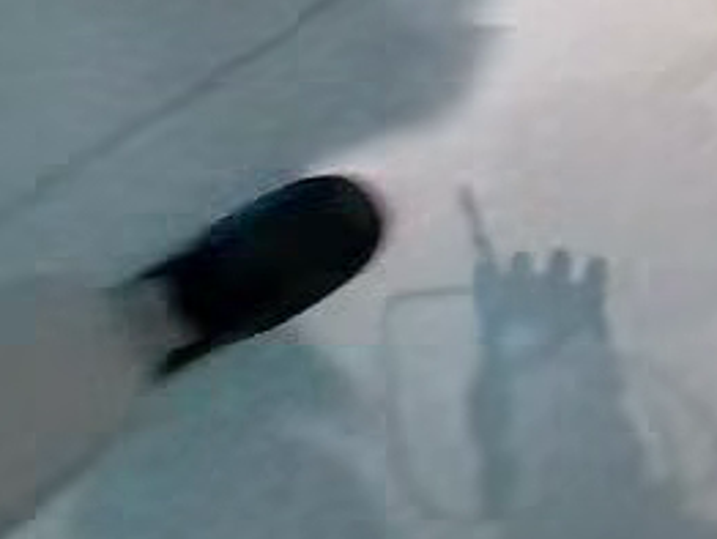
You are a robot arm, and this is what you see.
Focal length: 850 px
**How far does the camera sit from the spot at pixel (247, 324) in m?**
0.532 m.

**Report the depth value at the spot at pixel (507, 403). Measure in m.**
It's 0.536 m away.

**Depth reading at the spot at pixel (567, 499) in m?**
Roughly 0.526 m from the viewpoint.

**How far does the spot at pixel (545, 1) lie from the point of view of this shot in m?**
That's 0.561 m.

**How far does the spot at pixel (551, 307) lie from the point of view of this shot in m?**
Around 0.540 m.

**the depth at the spot at pixel (368, 302) in m?**
0.552 m.

**So is the spot at pixel (255, 387) further from the camera than 0.3 m, would you say?**
Yes.

